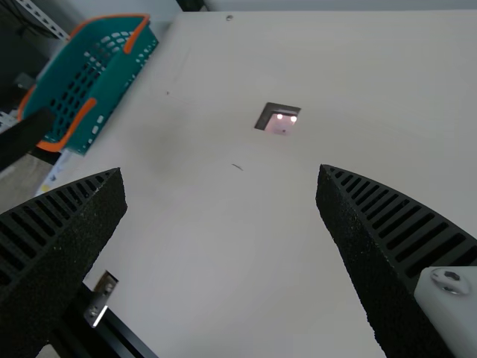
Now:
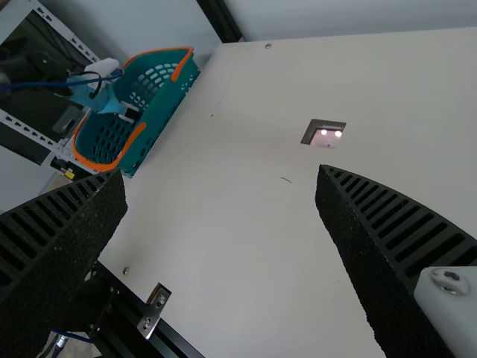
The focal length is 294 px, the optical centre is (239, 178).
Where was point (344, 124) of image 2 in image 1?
[299, 109]
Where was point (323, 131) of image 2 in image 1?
[279, 115]
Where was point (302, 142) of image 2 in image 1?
[256, 126]
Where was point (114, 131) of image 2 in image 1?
[67, 105]
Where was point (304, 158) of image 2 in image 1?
[258, 144]
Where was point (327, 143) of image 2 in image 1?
[282, 128]
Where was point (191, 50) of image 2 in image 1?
[147, 18]
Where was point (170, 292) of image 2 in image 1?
[117, 280]
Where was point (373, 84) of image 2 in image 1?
[331, 67]
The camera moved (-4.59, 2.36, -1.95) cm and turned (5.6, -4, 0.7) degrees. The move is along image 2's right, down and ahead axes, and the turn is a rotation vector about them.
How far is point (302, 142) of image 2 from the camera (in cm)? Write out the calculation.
Match in image 1: (256, 126)
Lens distortion: small
Without the rotation = (256, 126) rotated by (-5.6, 4, -0.7) degrees = (276, 155)
Shift in x = 276 - 302 = -26 px
Pixels from centre = 276 - 239 = 37 px
Depth = (focal length * move right - pixels from centre * move ahead) / shift = (294 * (-4.59) - 37 * (-1.95)) / (-26) = (-1349.46 - (-72.15)) / (-26) = -1277.31 / (-26) = 49.1 cm
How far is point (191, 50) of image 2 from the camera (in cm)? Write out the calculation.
Match in image 1: (147, 18)
Lens distortion: small
Without the rotation = (147, 18) rotated by (-5.6, 4, -0.7) degrees = (171, 57)
Shift in x = 171 - 191 = -20 px
Pixels from centre = 171 - 239 = -68 px
Depth = (focal length * move right - pixels from centre * move ahead) / shift = (294 * (-4.59) - (-68) * (-1.95)) / (-20) = (-1349.46 - 132.6) / (-20) = -1482.06 / (-20) = 74.1 cm
